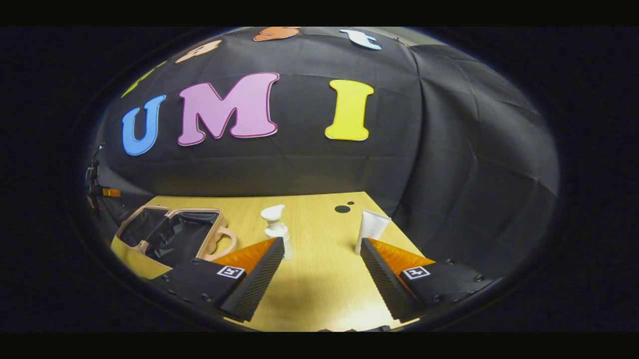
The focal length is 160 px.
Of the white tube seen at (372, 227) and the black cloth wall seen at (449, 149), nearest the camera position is the white tube.
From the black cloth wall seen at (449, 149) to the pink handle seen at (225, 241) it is 0.94 m.
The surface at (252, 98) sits 0.40 m from the camera.
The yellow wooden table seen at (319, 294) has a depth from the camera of 0.25 m.
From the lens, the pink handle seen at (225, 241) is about 0.36 m away.
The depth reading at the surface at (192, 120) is 0.36 m.
